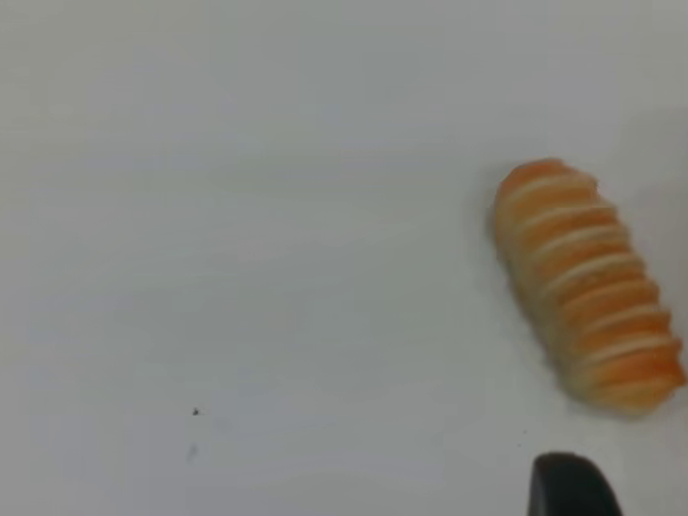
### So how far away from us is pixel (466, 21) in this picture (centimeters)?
63.1 cm

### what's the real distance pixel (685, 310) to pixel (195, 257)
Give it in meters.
0.266 m

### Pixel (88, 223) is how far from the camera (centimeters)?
55.7 cm

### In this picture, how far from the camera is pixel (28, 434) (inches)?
19.5 in

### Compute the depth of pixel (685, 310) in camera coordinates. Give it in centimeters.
53.3 cm

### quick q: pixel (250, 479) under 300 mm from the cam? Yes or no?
no

